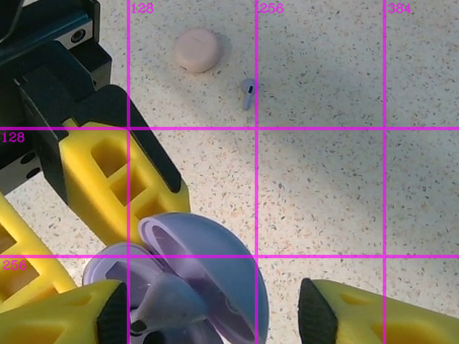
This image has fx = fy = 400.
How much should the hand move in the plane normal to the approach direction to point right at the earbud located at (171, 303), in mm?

11 mm left and 13 mm down

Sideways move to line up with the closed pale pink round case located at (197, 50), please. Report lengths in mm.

14 mm left

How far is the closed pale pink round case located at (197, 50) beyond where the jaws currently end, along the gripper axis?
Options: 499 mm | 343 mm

343 mm

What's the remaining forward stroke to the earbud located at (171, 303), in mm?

11 mm

